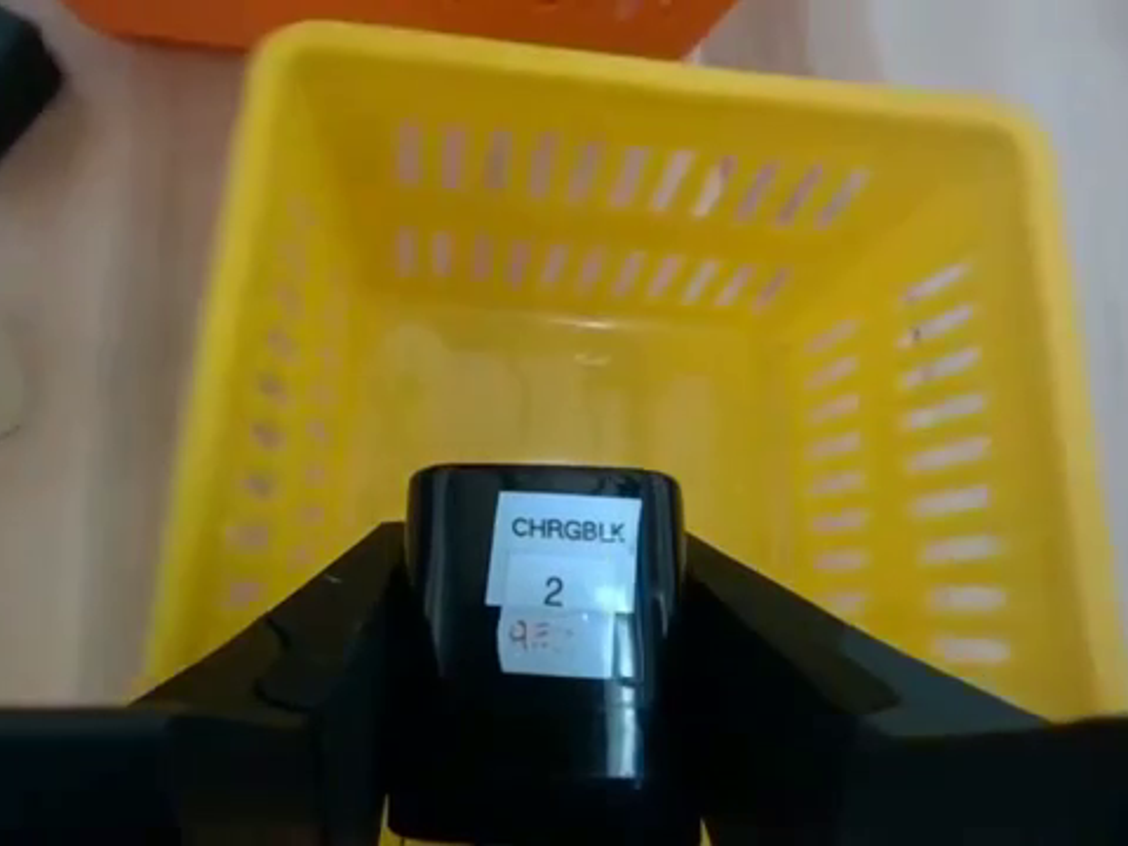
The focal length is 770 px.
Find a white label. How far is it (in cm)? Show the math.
Position in the image: (553, 642)
Edge pixels: (498, 640), (615, 646)
Apparent size = √((615 − 498)² + (646 − 640)²) = 117 px
Actual size ≈ 1.2 cm
Depth = focal length × actual size ÷ apparent size = 770 × 1.2 ÷ 117 = 7.9 cm
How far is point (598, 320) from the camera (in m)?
0.16
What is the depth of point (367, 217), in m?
0.14
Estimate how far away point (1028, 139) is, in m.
0.11
